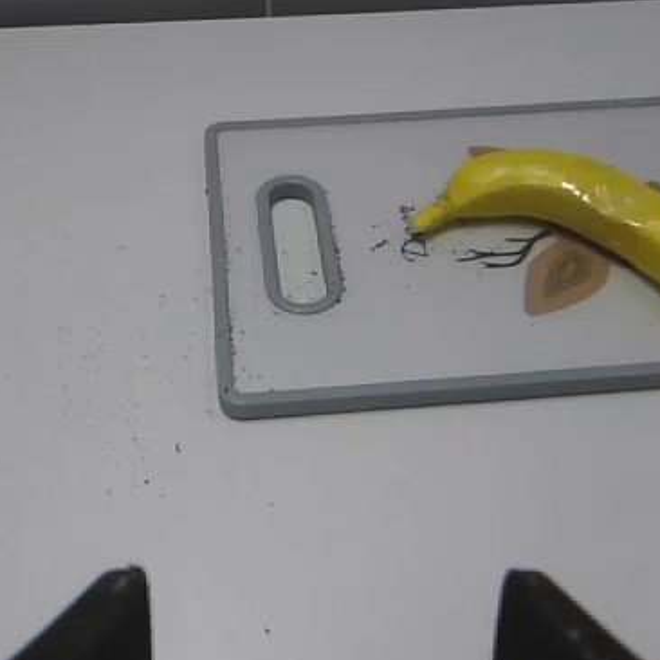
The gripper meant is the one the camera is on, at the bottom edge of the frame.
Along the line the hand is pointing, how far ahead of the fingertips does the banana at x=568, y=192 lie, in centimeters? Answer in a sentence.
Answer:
Looking down the gripper's axis, the fingertips are behind the banana at x=568, y=192 by 36.8 centimeters.
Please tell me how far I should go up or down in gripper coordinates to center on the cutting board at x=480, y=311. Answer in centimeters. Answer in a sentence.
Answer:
The up/down move of the end effector in its own frame that lines it up with the cutting board at x=480, y=311 is 4.1 centimeters down.
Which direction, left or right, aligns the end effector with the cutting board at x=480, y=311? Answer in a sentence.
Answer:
In this image, the cutting board at x=480, y=311 sits on the gripper's right.
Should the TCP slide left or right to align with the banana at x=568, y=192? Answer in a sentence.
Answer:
With the gripper as reference, the banana at x=568, y=192 sits to the right.
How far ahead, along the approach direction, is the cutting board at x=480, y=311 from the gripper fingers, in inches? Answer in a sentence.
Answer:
Moving straight along its axis, the tool tip reaches the level of the cutting board at x=480, y=311 after 13.2 inches.
